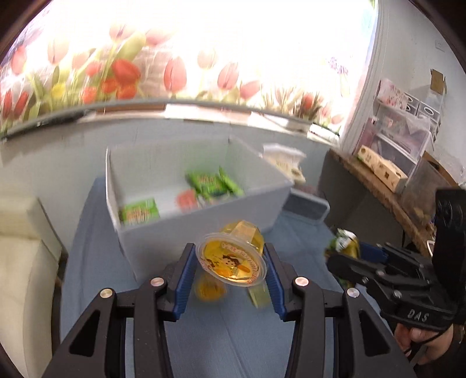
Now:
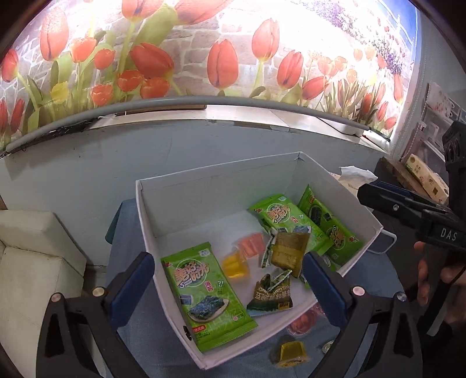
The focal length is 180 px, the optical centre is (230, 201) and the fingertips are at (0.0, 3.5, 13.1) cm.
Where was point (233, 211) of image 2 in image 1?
[175, 180]
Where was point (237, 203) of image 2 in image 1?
[177, 174]
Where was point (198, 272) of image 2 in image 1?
[142, 215]
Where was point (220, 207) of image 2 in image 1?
[165, 175]
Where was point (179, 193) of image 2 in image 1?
[134, 160]
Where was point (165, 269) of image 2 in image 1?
[120, 212]
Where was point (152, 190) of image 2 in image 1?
[117, 156]
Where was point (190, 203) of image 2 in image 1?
[142, 169]
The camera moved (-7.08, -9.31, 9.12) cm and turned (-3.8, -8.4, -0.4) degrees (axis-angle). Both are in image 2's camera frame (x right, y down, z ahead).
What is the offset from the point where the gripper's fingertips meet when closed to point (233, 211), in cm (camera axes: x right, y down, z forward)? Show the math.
Match in image 1: (175, 180)
Lens distortion: small
With the camera's turn undone = (175, 180) rotated by (3.8, 8.4, 0.4) degrees = (203, 168)
Parallax in y = 168 - 211 = -43 px
Pixels from centre = 168 - 201 = -33 px
Depth = (focal length * move down - pixels from centre * move ahead) / parallax = (180 * (-9.31) - (-33) * 9.12) / (-43) = (-1675.8 - (-300.96)) / (-43) = -1374.84 / (-43) = 32.0 cm
Right of the camera = (x - centre x) * depth / focal length = (233 - 230) * 32.0 / 180 = 0.5 cm
Down from the camera = (y - centre y) * depth / focal length = (211 - 201) * 32.0 / 180 = 1.8 cm
From the fingertips = (right, down, depth) - fingertips = (0.5, 1.8, 32.0) - (0.0, 3.5, 13.1) = (0.5, -1.7, 18.9) cm
Between the fingers? no
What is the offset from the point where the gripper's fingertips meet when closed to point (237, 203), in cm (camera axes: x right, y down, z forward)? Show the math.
Match in image 1: (177, 174)
Lens distortion: small
With the camera's turn undone = (177, 174) rotated by (3.8, 8.4, 0.4) degrees = (204, 162)
Parallax in y = 162 - 203 = -41 px
Pixels from centre = 162 - 201 = -39 px
Depth = (focal length * move down - pixels from centre * move ahead) / parallax = (180 * (-9.31) - (-39) * 9.12) / (-41) = (-1675.8 - (-355.68)) / (-41) = -1320.12 / (-41) = 32.2 cm
Right of the camera: about 1.3 cm
Down from the camera: about 0.5 cm
From the fingertips = (right, down, depth) - fingertips = (1.3, 0.5, 32.2) - (0.0, 3.5, 13.1) = (1.3, -3.0, 19.1) cm
Between the fingers? no
